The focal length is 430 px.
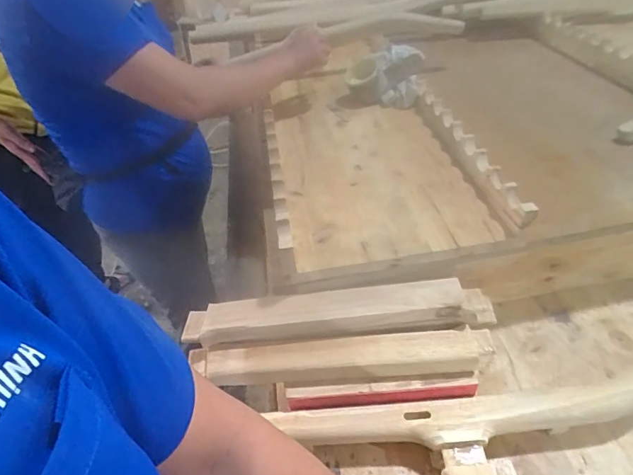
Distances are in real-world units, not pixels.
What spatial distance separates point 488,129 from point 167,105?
67.6 cm

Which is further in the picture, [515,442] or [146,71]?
[146,71]

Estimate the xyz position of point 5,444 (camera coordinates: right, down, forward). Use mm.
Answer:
(-122, 81, 174)

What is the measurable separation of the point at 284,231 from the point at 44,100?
54.2 centimetres

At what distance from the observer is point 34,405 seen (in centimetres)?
19.3

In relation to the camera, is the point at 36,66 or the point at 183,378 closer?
the point at 183,378

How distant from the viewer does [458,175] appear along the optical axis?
724mm

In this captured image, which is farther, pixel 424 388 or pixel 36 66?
pixel 36 66

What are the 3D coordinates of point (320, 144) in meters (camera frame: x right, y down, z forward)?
(0.008, -0.184, 0.864)

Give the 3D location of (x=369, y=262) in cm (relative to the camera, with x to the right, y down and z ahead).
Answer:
(7.5, 3.5, 60.4)

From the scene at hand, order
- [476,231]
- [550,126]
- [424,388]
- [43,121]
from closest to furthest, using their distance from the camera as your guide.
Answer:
[424,388] → [476,231] → [43,121] → [550,126]

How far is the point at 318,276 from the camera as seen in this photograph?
0.610 metres

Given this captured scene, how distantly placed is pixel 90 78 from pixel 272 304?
1.727 feet

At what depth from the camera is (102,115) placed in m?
0.802

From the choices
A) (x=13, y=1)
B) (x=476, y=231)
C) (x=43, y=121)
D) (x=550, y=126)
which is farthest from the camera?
(x=550, y=126)

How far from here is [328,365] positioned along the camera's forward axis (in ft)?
1.836

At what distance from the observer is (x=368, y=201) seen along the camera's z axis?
71.1 centimetres

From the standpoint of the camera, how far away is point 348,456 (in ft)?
1.857

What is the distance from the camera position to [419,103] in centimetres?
88.2

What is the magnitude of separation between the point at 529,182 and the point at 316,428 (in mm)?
550

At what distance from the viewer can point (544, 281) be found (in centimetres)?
70.9

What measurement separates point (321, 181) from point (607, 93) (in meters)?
0.646

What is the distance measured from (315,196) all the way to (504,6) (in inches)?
34.81
